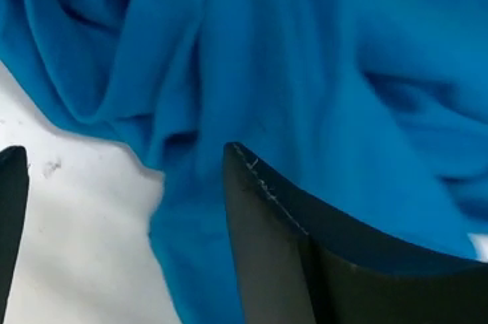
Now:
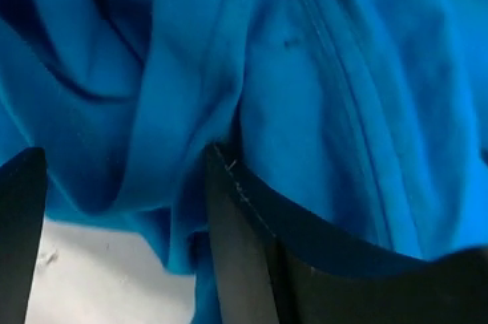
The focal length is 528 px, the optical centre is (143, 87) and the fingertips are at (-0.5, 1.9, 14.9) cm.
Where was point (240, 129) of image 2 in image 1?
[198, 50]
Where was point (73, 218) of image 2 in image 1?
[74, 128]
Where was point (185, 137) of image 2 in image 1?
[161, 60]
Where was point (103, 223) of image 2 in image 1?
[97, 133]
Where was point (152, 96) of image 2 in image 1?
[135, 23]
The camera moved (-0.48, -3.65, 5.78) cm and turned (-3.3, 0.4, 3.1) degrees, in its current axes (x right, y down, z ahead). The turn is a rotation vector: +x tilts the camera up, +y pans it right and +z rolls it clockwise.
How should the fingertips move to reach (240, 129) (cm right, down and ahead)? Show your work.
In image 1: (198, 50)
Lens distortion: small
Without the rotation = (198, 50) rotated by (3.3, -0.4, -3.1) degrees = (192, 16)
Parallax in y = 16 - 129 = -113 px
Pixels from centre = 16 - 87 = -71 px
Depth = (focal length × move down - pixels from centre × move ahead) / parallax = (528 × (-3.65) - (-71) × 5.78) / (-113) = (-1927.2 - (-410.38)) / (-113) = -1516.82 / (-113) = 13.4 cm
Right of the camera = (x - centre x) × depth / focal length = (240 - 143) × 13.4 / 528 = 2.5 cm
Down from the camera = (y - centre y) × depth / focal length = (129 - 87) × 13.4 / 528 = 1.1 cm
Offset = (right, down, depth) - fingertips = (2.5, 1.1, 13.4) - (-0.5, 1.9, 14.9) = (3.0, -0.8, -1.5) cm
Would the fingertips close on that exact spot? maybe
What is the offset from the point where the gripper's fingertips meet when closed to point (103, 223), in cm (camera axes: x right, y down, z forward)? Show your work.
In image 1: (97, 133)
Lens distortion: small
Without the rotation = (97, 133) rotated by (3.3, -0.4, -3.1) degrees = (95, 105)
Parallax in y = 105 - 223 = -118 px
Pixels from centre = 105 - 87 = 18 px
Depth = (focal length × move down - pixels from centre × move ahead) / parallax = (528 × (-3.65) - 18 × 5.78) / (-118) = (-1927.2 - 104.04) / (-118) = -2031.24 / (-118) = 17.2 cm
Right of the camera = (x - centre x) × depth / focal length = (103 - 143) × 17.2 / 528 = -1.3 cm
Down from the camera = (y - centre y) × depth / focal length = (223 - 87) × 17.2 / 528 = 4.4 cm
Offset = (right, down, depth) - fingertips = (-1.3, 4.4, 17.2) - (-0.5, 1.9, 14.9) = (-0.8, 2.5, 2.3) cm
Would the fingertips close on that exact spot? no
